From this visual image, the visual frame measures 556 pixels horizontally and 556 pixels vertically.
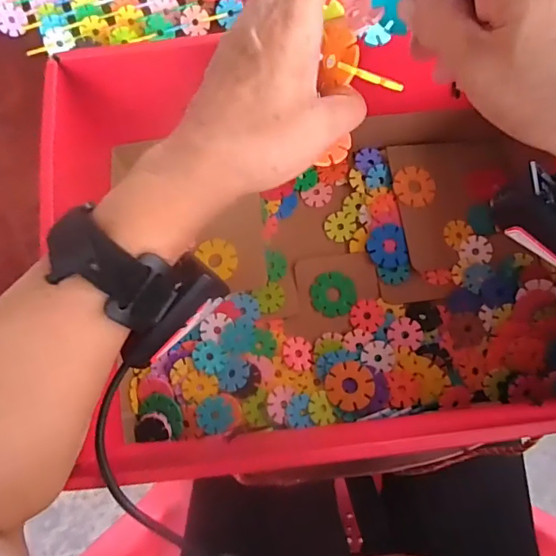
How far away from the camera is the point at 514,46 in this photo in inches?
7.02

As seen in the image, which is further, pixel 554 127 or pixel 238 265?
pixel 238 265

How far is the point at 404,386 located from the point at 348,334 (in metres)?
0.068

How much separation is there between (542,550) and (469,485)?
8.7cm

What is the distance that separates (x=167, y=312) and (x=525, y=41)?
8.18 inches

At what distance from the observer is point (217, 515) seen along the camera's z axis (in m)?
0.521

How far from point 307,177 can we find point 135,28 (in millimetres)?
258

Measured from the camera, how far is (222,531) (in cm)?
51.5

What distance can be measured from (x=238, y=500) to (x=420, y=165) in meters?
0.412

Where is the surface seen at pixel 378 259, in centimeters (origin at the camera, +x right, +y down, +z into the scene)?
(9.7, -1.8, 45.8)

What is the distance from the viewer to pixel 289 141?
0.706 feet

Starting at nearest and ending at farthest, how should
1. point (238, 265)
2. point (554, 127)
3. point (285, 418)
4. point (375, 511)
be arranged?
point (554, 127)
point (285, 418)
point (238, 265)
point (375, 511)

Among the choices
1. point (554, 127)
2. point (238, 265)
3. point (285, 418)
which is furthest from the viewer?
point (238, 265)

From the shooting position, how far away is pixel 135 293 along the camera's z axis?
22.0 cm

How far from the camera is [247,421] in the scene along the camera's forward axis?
40.9 centimetres

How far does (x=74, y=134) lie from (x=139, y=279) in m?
0.167

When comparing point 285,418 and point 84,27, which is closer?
point 285,418

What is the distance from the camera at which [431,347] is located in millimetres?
431

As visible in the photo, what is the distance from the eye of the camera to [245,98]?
0.211 metres

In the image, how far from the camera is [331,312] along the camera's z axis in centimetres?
45.4

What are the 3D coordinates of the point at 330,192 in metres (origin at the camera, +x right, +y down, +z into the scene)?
(0.054, -0.088, 0.484)

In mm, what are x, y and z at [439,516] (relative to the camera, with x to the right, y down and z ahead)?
(178, 262, 521)

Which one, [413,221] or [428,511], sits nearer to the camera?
[413,221]
